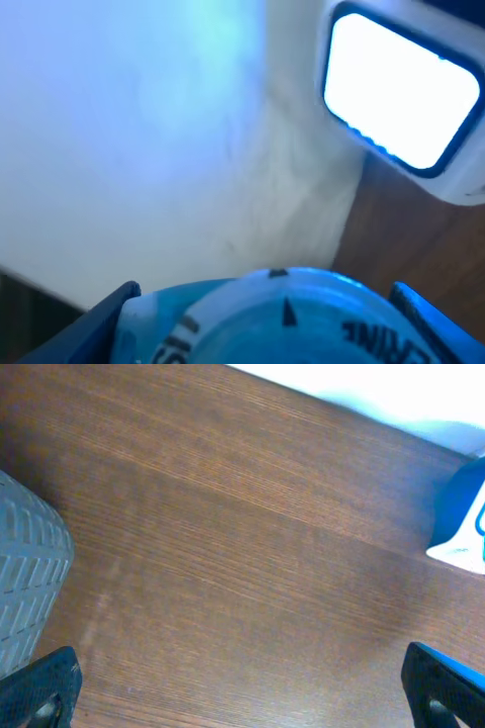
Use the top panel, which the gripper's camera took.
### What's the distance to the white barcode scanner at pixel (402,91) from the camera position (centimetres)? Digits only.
15.0

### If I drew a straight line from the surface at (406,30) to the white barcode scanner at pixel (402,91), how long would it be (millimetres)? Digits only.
28

